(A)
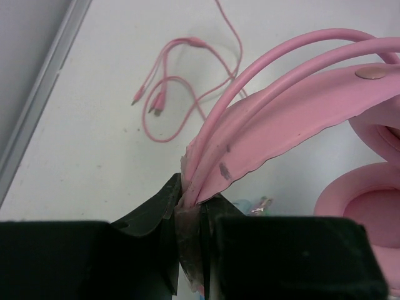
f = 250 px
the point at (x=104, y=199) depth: 48.1 cm
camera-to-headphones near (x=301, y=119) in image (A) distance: 10.0 cm
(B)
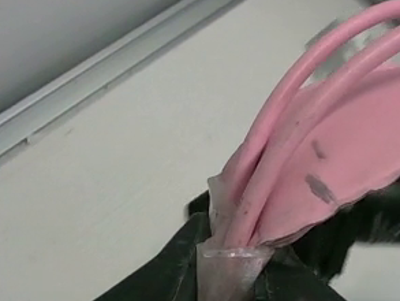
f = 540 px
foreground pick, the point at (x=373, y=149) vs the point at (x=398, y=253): the point at (x=373, y=149)
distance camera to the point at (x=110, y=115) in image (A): 49.7 cm
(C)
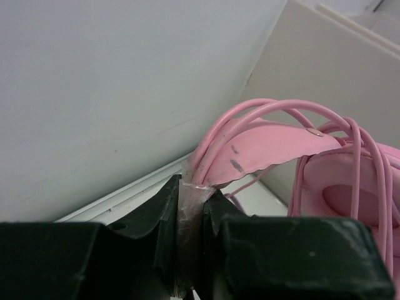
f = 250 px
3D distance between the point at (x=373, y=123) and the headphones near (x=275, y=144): 68.8 cm
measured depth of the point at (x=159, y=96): 58.3 cm
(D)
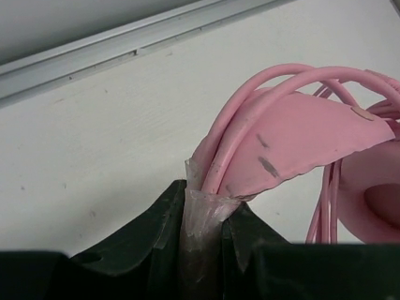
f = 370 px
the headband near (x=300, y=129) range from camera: 13.3 cm
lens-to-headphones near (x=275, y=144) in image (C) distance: 12.8 cm
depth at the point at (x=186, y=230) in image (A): 10.6 cm
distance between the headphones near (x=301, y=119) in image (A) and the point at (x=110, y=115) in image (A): 46.2 cm
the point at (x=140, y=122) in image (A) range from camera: 49.2 cm
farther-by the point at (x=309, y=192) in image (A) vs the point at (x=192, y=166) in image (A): 34.2 cm
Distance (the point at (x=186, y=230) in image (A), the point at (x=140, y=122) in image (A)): 41.4 cm
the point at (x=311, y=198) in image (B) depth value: 10.7 cm
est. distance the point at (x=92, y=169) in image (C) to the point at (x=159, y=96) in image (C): 24.2 cm
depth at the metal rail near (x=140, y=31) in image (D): 53.3 cm
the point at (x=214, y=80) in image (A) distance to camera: 49.0 cm
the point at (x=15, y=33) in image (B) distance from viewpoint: 56.2 cm
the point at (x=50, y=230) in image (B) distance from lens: 54.4 cm
